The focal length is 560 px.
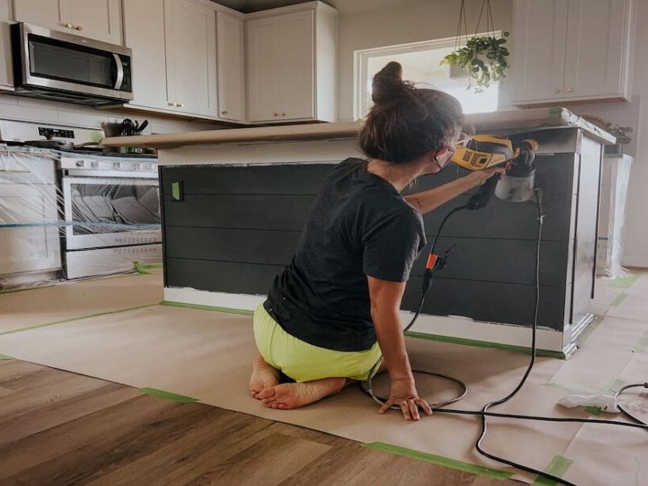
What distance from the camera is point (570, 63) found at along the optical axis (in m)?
4.04

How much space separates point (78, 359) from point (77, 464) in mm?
809

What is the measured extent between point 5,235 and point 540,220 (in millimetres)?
2903

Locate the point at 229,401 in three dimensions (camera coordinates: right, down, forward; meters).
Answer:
(-0.26, 0.43, 1.53)

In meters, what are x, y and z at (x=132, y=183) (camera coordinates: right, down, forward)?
(-1.34, -0.41, 3.94)

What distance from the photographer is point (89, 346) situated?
6.82 ft

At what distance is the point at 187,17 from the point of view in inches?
188

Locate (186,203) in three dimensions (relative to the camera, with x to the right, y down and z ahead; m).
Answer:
(-0.67, -0.19, 2.75)

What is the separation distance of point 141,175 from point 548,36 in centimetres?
311

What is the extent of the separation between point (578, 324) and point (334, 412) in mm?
1242

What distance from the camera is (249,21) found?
5.35m

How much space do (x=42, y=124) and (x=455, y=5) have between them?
3.38 m

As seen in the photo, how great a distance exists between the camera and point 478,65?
384 centimetres

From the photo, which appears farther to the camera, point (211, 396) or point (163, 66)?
point (163, 66)

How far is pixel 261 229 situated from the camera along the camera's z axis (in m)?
2.55

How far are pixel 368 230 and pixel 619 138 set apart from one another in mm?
3425

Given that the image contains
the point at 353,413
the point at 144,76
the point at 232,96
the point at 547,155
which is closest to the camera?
the point at 353,413

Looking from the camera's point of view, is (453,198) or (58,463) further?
(453,198)

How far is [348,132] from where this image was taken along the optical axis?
6.78ft

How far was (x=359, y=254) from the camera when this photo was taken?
1.42m

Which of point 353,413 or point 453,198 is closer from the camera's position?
point 353,413

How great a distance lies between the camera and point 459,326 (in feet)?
6.98

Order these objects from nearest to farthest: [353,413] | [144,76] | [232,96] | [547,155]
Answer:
[353,413]
[547,155]
[144,76]
[232,96]
